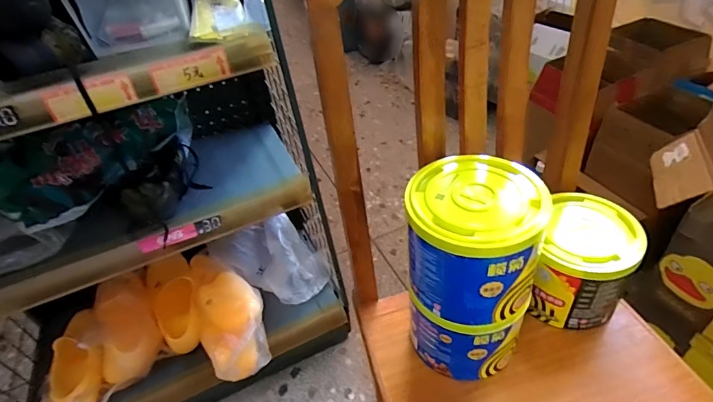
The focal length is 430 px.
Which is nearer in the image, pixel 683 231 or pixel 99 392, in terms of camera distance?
pixel 683 231

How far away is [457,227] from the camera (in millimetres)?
380

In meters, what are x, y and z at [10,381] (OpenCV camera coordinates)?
(-0.777, 0.406, 0.995)

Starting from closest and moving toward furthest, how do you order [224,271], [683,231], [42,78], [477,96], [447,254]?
1. [447,254]
2. [477,96]
3. [42,78]
4. [683,231]
5. [224,271]

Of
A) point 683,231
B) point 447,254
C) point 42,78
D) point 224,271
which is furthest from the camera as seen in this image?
point 224,271

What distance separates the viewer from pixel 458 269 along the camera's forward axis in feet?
1.260

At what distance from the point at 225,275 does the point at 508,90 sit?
0.654m

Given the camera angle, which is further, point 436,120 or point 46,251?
point 46,251

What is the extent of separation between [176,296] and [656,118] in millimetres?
1182

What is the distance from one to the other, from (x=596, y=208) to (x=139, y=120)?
2.373 ft

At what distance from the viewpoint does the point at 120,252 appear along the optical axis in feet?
2.185

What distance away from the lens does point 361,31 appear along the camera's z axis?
7.197 feet

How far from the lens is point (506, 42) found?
439 mm

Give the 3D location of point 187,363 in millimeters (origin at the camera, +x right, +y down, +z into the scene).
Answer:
(-331, 319, 855)

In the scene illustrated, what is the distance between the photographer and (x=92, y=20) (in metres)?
0.651

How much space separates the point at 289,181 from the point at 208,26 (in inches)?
10.57

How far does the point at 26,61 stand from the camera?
1.690 feet

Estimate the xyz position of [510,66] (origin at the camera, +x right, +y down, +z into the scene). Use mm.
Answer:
(163, -142, 450)

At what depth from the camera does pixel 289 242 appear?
0.916 m

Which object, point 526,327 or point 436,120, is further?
point 526,327

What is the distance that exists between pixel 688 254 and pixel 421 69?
578mm

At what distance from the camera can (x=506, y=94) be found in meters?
0.466

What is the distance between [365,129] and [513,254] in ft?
4.688
